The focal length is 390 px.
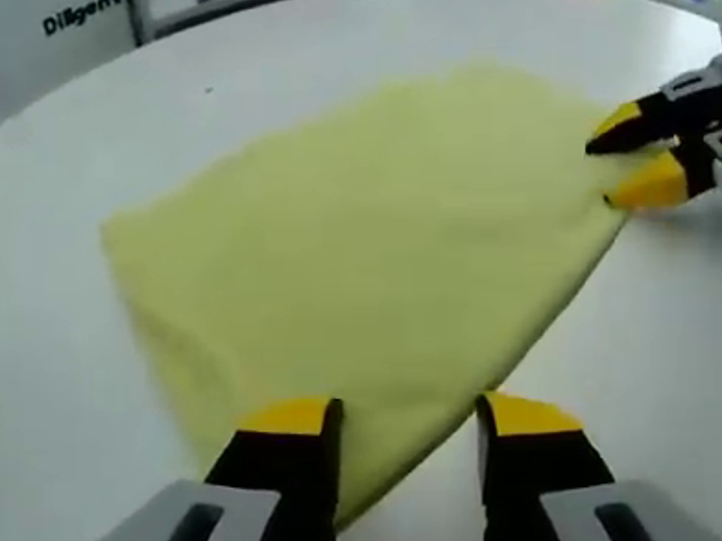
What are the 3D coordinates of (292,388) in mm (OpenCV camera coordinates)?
(-26, 44, 142)

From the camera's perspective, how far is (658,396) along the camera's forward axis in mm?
115

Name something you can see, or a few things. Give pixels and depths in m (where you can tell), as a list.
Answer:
- pale yellow garment [372, 240]: 0.190 m
- round white table [21, 353]

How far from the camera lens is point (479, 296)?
0.530 feet

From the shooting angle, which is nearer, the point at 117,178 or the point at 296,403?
the point at 296,403

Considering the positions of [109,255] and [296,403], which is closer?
[296,403]

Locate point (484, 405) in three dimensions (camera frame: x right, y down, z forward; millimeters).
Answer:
(35, 40, 107)

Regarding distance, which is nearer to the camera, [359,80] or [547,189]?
[547,189]

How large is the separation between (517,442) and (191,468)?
11.3cm

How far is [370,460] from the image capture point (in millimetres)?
120

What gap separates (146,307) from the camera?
17.5 centimetres

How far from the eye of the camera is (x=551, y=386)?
0.129 meters

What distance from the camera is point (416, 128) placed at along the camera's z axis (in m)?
0.264

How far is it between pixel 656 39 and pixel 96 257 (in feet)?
2.896

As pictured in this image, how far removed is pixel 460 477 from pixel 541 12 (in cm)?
83.0

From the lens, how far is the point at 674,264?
15.5 cm

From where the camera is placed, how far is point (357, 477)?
0.381 ft

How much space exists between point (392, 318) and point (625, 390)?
9.9cm
